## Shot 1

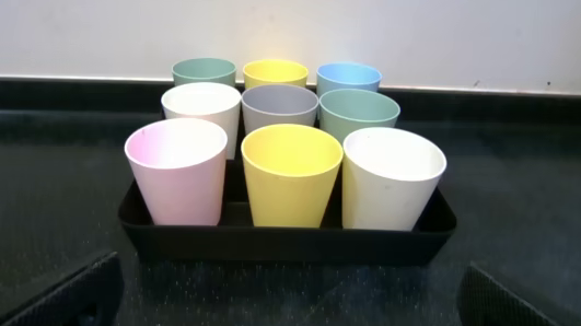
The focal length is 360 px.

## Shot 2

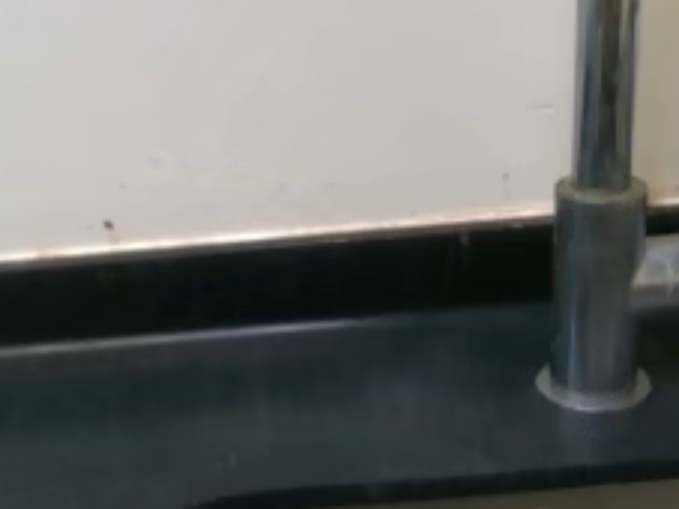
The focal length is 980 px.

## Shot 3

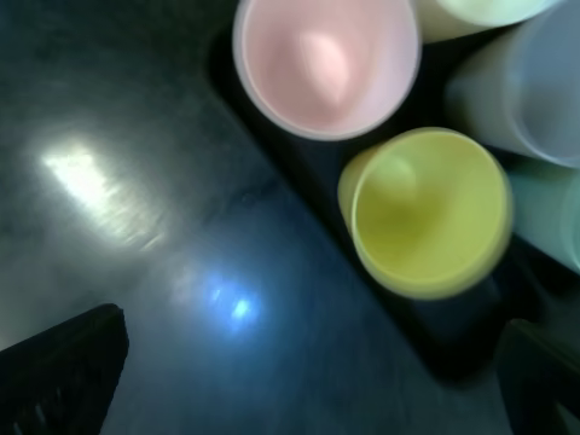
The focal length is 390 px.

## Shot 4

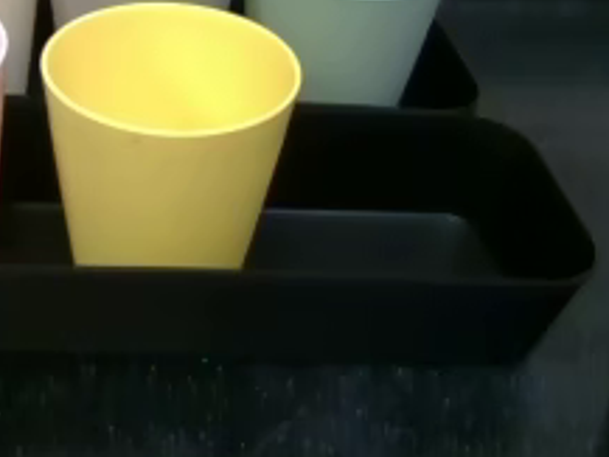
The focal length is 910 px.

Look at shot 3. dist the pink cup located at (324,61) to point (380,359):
217 mm
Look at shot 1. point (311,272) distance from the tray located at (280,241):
37 mm
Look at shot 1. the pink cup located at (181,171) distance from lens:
241 mm
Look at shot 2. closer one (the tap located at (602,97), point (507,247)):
the tap located at (602,97)
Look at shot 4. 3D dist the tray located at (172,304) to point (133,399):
32 mm
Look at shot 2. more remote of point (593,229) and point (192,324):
point (192,324)
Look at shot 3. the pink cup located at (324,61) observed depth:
250 mm
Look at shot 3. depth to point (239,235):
265 mm
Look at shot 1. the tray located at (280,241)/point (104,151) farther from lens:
point (104,151)
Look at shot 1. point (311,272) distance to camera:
275 mm
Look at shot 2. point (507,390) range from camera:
430 mm
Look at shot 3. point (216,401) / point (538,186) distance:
254 mm
